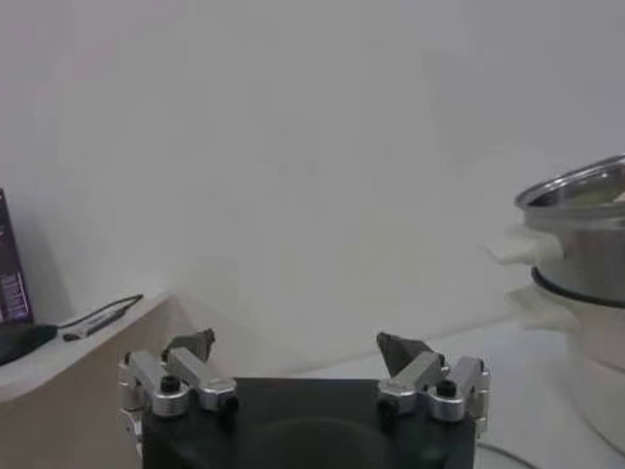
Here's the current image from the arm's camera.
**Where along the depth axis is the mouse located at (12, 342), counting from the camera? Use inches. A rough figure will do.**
20 inches.

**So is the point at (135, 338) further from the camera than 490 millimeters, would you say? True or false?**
True.

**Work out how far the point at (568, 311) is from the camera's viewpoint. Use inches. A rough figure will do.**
14 inches.

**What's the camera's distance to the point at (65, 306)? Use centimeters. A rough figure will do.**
75 centimeters.

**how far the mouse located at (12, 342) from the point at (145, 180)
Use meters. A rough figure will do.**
0.32 meters.

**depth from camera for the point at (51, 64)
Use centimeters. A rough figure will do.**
69 centimeters.

